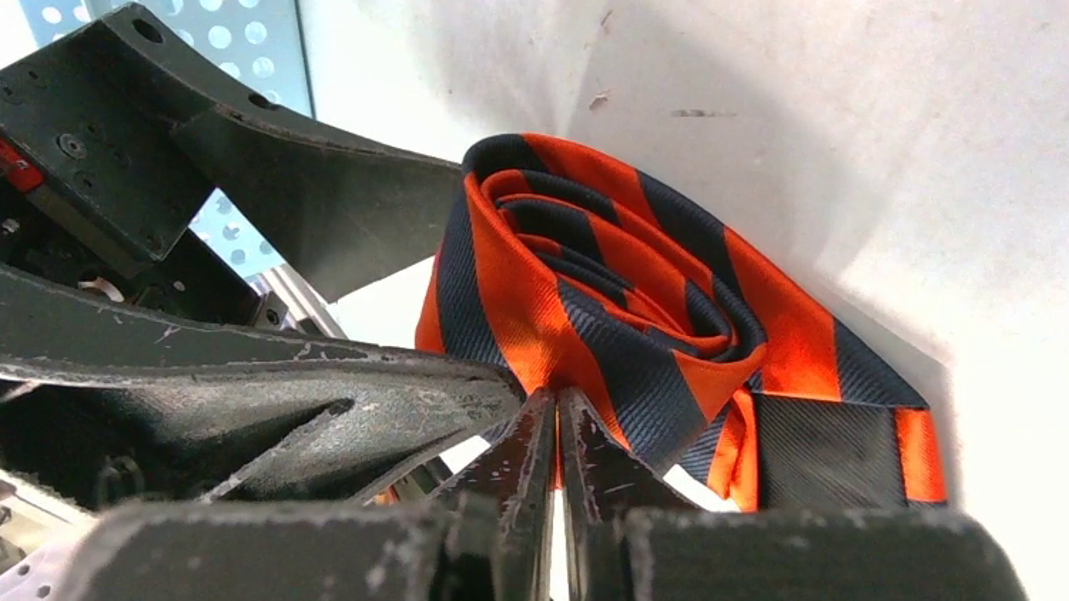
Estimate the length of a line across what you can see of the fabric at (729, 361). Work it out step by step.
Actual size ≈ 12.3 cm
Endpoints: (451, 219), (942, 470)
Apparent size = √((942 − 451)² + (470 − 219)²) = 551 px
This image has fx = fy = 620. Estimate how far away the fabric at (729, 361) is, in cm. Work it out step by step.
Distance from the camera = focal length × actual size ÷ apparent size = 620 × 12.3 ÷ 551 = 13.8 cm
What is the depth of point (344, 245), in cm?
19.8
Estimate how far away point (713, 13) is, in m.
0.135
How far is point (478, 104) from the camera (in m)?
0.209
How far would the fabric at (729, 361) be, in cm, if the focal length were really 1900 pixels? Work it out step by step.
Distance from the camera = focal length × actual size ÷ apparent size = 1900 × 12.3 ÷ 551 = 42.4 cm
